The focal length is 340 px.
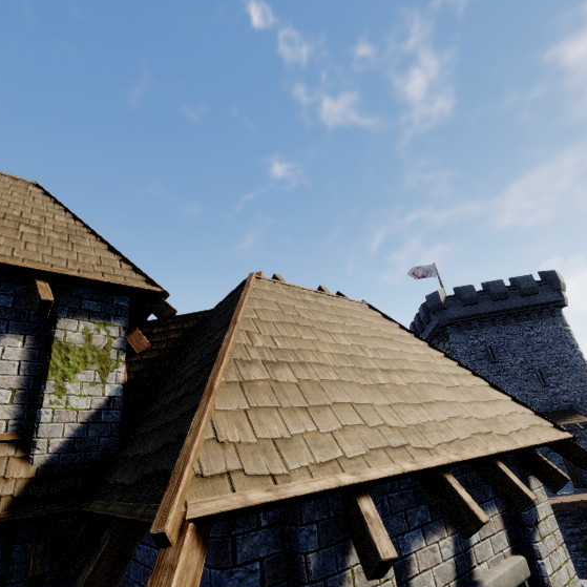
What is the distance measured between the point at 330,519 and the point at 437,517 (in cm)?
186

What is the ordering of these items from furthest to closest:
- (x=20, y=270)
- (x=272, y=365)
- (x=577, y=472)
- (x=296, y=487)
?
(x=577, y=472) > (x=20, y=270) > (x=272, y=365) > (x=296, y=487)

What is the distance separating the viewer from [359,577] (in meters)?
2.63

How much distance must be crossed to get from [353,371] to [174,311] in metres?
3.03

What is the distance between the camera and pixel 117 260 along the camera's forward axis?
231 inches

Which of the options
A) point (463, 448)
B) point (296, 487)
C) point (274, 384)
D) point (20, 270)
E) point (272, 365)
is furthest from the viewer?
point (20, 270)

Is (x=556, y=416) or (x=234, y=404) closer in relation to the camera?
(x=234, y=404)

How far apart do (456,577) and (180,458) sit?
3527mm

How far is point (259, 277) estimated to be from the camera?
5827 millimetres

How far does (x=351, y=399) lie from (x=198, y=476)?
6.70ft

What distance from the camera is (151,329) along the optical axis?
6751 millimetres

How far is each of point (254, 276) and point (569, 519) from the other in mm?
30868

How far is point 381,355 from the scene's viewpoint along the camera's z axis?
5286 mm

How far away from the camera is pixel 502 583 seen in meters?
3.73

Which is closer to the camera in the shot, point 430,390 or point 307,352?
point 307,352

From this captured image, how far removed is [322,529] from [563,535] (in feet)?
101

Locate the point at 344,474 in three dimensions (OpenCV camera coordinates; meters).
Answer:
(0.41, 1.46, 2.63)

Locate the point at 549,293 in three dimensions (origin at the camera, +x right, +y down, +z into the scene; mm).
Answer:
(22591, 138, 30168)

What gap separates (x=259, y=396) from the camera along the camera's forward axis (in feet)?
10.0

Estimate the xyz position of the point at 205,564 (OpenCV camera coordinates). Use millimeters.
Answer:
(-667, 2055, 2421)

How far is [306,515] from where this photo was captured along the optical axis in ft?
8.47

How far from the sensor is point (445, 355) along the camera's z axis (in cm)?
678

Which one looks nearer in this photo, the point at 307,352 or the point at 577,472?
the point at 307,352
